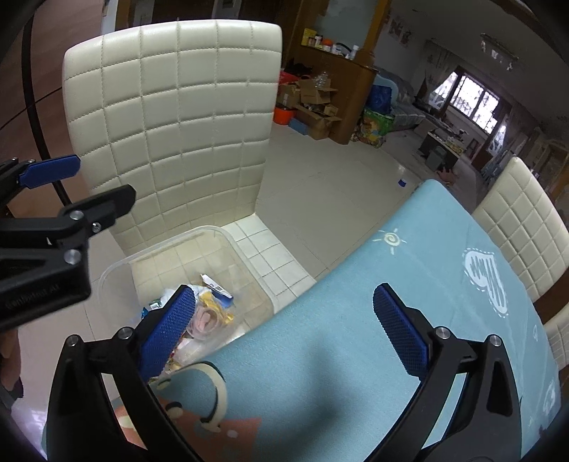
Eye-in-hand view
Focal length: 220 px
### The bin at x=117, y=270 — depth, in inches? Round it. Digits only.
11

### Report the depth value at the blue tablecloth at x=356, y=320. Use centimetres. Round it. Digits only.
18

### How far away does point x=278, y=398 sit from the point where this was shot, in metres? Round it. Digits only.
0.12

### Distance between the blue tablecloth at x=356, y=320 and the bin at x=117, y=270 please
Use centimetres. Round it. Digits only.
36

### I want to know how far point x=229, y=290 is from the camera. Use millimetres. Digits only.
475

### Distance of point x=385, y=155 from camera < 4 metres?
yes

